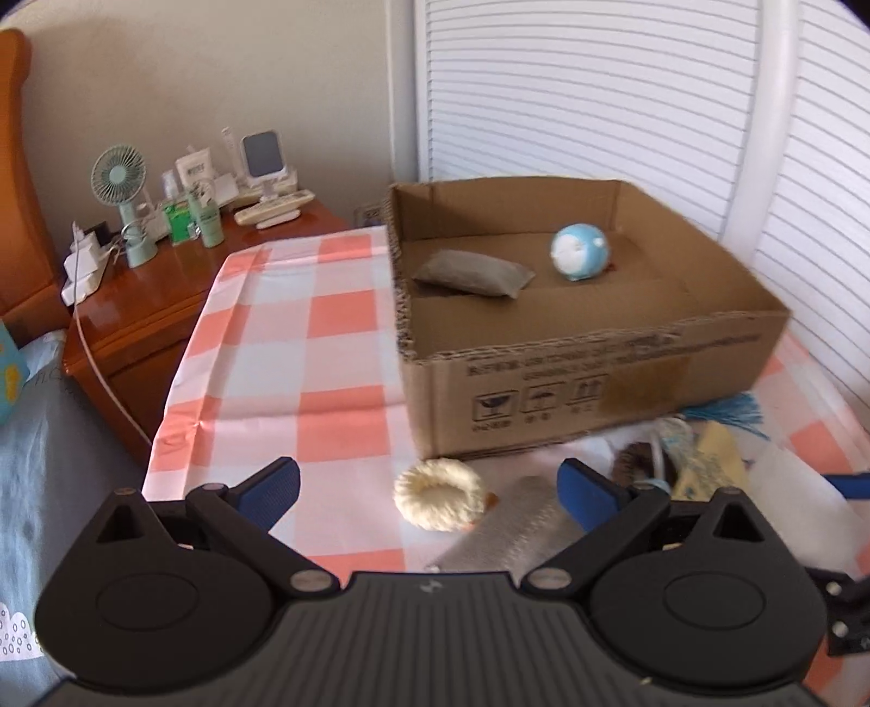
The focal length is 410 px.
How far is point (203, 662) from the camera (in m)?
0.036
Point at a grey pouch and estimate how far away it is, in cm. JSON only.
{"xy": [463, 271], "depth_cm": 29.4}
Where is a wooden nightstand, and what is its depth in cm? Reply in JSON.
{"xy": [140, 317], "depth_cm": 42.8}
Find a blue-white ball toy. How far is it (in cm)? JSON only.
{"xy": [578, 251], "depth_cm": 29.3}
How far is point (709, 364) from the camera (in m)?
0.197
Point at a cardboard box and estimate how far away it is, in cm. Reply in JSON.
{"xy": [678, 327], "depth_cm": 17.3}
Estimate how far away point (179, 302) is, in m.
0.447
